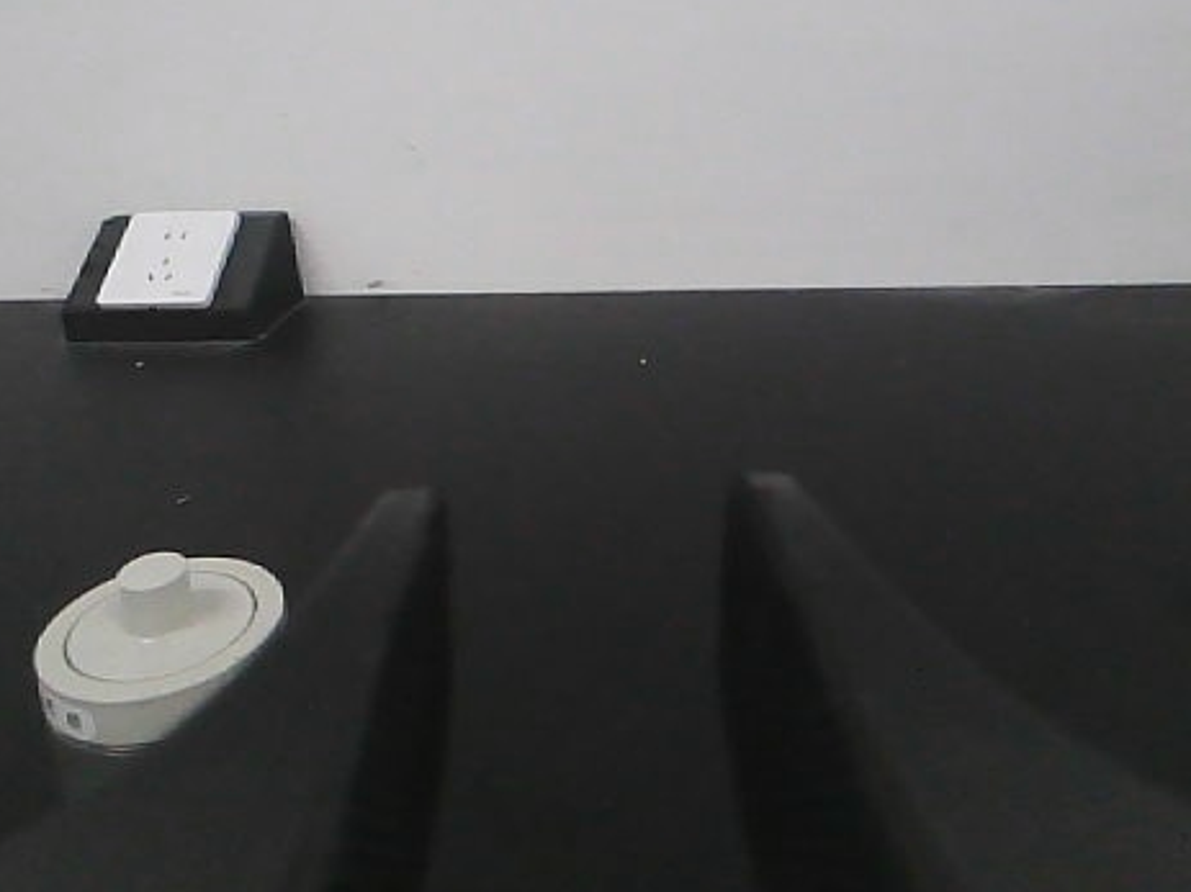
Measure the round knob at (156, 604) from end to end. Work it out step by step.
Real size ≈ 2.7 cm
Edges: (152, 553), (159, 635)
Size in pixels = √((159 − 152)² + (635 − 553)²) = 82 px
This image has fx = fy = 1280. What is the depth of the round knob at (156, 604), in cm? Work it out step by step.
Depth = focal length × real size ÷ size in pixels = 1280 × 2.7 ÷ 82 = 42.1 cm
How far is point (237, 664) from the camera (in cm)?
41.5
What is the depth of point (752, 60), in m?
0.853
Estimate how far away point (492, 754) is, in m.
0.475
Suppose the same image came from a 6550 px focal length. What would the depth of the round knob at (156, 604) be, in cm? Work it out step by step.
Depth = focal length × real size ÷ size in pixels = 6550 × 2.7 ÷ 82 = 215.7 cm
